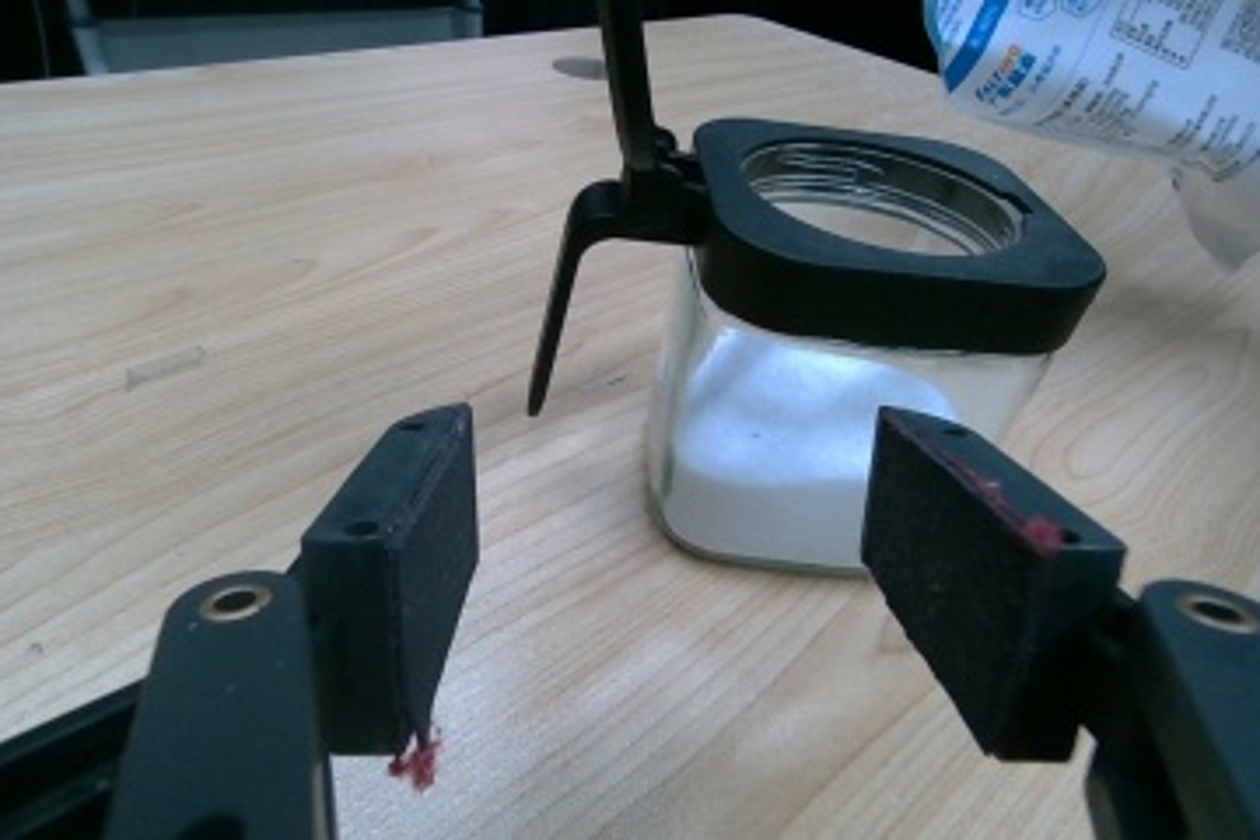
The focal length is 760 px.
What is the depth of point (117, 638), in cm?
15.1
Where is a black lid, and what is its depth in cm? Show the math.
Location: (813, 285)
Opposite edges: (713, 221), (1103, 266)
Size in pixels = √((1103 - 713)² + (266 - 221)²) = 393 px
Physical size ≈ 7.1 cm
Distance = focal length · physical size / size in pixels = 760 · 7.1 / 393 = 13.7 cm
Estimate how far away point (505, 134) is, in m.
0.384
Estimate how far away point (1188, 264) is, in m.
0.344
